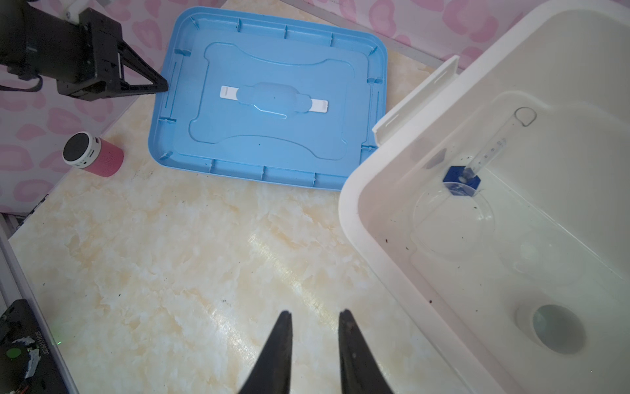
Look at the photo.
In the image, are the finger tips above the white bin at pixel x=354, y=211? No.
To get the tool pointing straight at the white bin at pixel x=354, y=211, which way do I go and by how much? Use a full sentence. To point right at the white bin at pixel x=354, y=211, I need to shift 29 millimeters right and 15 millimeters up.
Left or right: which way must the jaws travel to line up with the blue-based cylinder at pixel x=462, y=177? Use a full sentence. Horizontally, the blue-based cylinder at pixel x=462, y=177 is offset from the gripper to the right.
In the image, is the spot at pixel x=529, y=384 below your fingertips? Yes.
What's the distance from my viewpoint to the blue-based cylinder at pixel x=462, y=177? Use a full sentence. The blue-based cylinder at pixel x=462, y=177 lies at roughly 293 millimeters from the camera.
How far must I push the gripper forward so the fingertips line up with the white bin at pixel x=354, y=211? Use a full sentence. Looking down the gripper's axis, the fingertips are behind the white bin at pixel x=354, y=211 by 64 millimeters.
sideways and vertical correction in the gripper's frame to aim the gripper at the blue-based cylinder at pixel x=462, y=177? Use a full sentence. The sideways and vertical offset from the gripper's axis to the blue-based cylinder at pixel x=462, y=177 is 201 millimeters right and 22 millimeters down.
